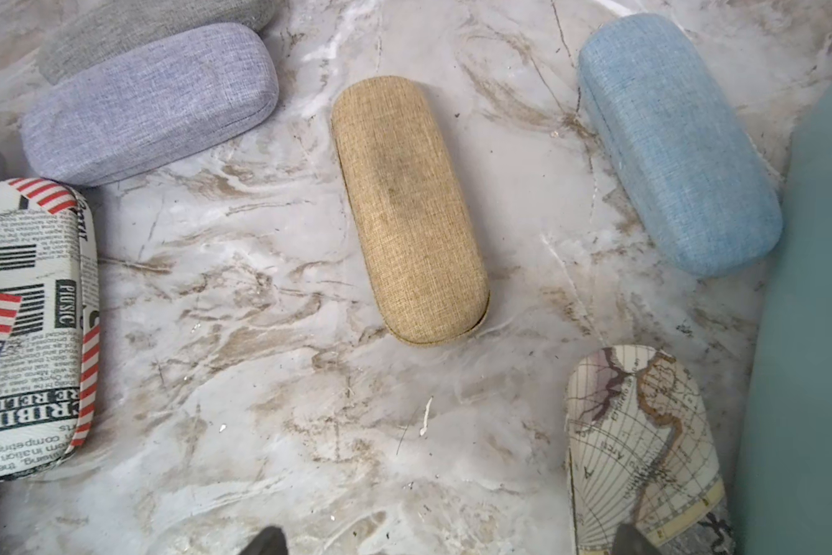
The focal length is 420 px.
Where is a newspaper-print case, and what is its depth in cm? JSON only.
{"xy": [20, 341], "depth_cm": 21.8}
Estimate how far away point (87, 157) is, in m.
0.254
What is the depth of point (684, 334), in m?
0.222
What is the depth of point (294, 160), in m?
0.273
